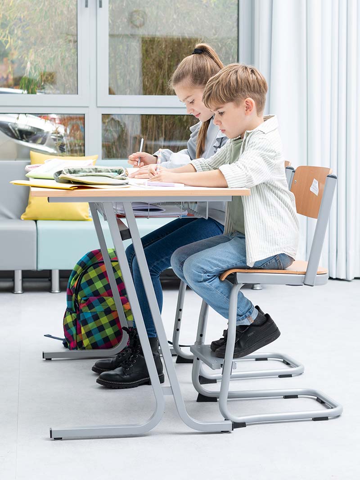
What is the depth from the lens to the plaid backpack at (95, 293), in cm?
449.3
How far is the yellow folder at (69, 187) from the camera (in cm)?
349.2
